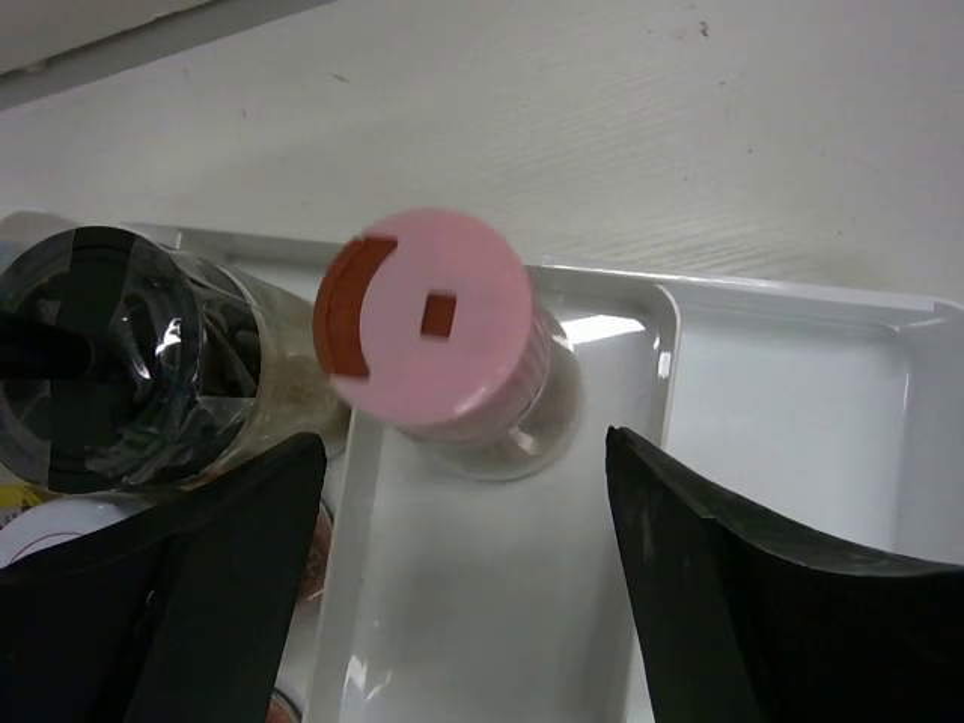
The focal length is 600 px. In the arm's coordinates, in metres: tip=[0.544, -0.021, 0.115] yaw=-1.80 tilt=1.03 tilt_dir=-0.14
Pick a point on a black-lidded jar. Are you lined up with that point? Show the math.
Black-lidded jar: pixel (196, 384)
Spot straight below the gripper: (503, 447)
Error right in the picture ≈ -0.054 m
Error up in the picture ≈ 0.012 m
Picture right, in the arm's axes = (cos(yaw), sin(yaw)) = (cos(-1.80), sin(-1.80)) = (-0.227, -0.974)
Picture up, in the arm's axes = (-sin(yaw), cos(yaw)) = (0.974, -0.227)
Move = error right × picture right + error up × picture up = -0.054 × (-0.227, -0.974) + 0.012 × (0.974, -0.227) = (0.024, 0.050) m
Goal = tip + move = (0.544, -0.021) + (0.024, 0.050) = (0.568, 0.029) m
Distance to move = √(0.024² + 0.050²) = 0.055 m
Lined up (within 0.02 m)? 0.055 ≥ 0.02, so no
